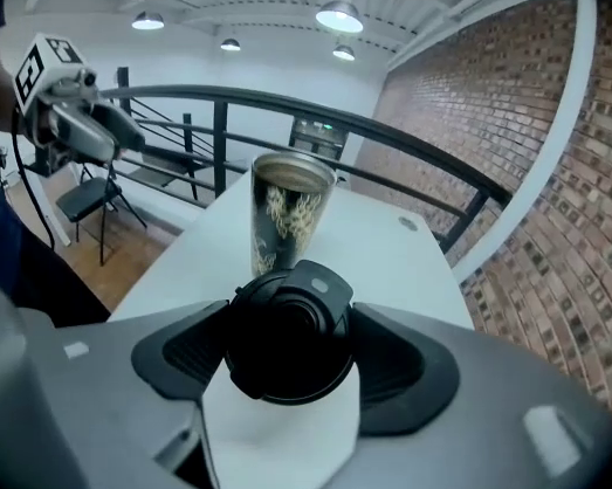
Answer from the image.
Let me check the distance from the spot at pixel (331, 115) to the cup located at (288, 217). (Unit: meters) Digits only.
0.650
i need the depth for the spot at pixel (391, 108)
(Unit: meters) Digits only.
2.681
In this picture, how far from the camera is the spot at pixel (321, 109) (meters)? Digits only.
0.570
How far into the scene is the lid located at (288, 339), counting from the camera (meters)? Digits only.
0.104
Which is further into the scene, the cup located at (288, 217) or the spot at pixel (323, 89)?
spot at pixel (323, 89)
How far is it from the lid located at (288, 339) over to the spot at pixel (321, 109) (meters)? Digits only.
0.752
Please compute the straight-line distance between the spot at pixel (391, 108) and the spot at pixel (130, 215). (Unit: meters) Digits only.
4.316
